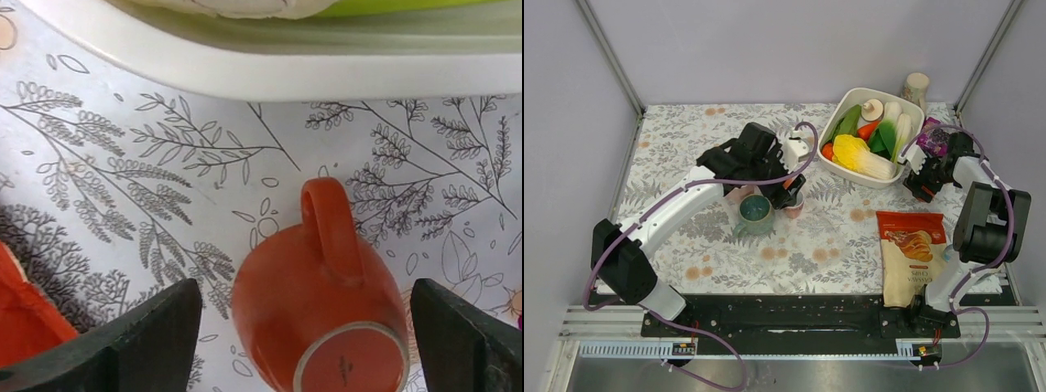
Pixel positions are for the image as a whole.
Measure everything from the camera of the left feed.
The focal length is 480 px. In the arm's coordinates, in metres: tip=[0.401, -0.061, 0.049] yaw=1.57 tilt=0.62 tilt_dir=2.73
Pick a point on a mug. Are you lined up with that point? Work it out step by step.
Mug: pixel (322, 329)
Spot straight below the gripper: (305, 287)
Offset right in the picture ≈ 0.002 m
Offset up in the picture ≈ -0.008 m
Picture right, in the arm's axes = (cos(yaw), sin(yaw)) = (cos(1.57), sin(1.57)) = (0.001, 1.000)
Picture up, in the arm's axes = (-sin(yaw), cos(yaw)) = (-1.000, 0.001)
Move = offset right · picture right + offset up · picture up = 0.002 · (0.001, 1.000) + (-0.008) · (-1.000, 0.001) = (0.008, 0.002) m
Target = tip + move = (0.401, -0.061) + (0.008, 0.002) = (0.409, -0.059) m
Distance to move = √(0.008² + 0.002²) = 0.008 m
Lined up (within 0.02 m)? 0.008 < 0.02, so yes
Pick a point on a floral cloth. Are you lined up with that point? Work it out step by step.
Floral cloth: pixel (111, 158)
Spot straight below the gripper: (305, 287)
Offset right in the picture ≈ -0.056 m
Offset up in the picture ≈ 0.037 m
Picture right, in the arm's axes = (cos(yaw), sin(yaw)) = (cos(1.57), sin(1.57)) = (0.001, 1.000)
Picture up, in the arm's axes = (-sin(yaw), cos(yaw)) = (-1.000, 0.001)
Move = offset right · picture right + offset up · picture up = -0.056 · (0.001, 1.000) + 0.037 · (-1.000, 0.001) = (-0.037, -0.056) m
Target = tip + move = (0.401, -0.061) + (-0.037, -0.056) = (0.364, -0.117) m
Distance to move = √((-0.037)² + (-0.056)²) = 0.067 m
Lined up (within 0.02 m)? 0.067 ≥ 0.02, so no
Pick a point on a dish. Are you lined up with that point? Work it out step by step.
Dish: pixel (452, 64)
Spot straight below the gripper: (305, 287)
Offset right in the picture ≈ 0.021 m
Offset up in the picture ≈ 0.065 m
Picture right, in the arm's axes = (cos(yaw), sin(yaw)) = (cos(1.57), sin(1.57)) = (0.001, 1.000)
Picture up, in the arm's axes = (-sin(yaw), cos(yaw)) = (-1.000, 0.001)
Move = offset right · picture right + offset up · picture up = 0.021 · (0.001, 1.000) + 0.065 · (-1.000, 0.001) = (-0.065, 0.021) m
Target = tip + move = (0.401, -0.061) + (-0.065, 0.021) = (0.336, -0.040) m
Distance to move = √((-0.065)² + 0.021²) = 0.068 m
Lined up (within 0.02 m)? 0.068 ≥ 0.02, so no
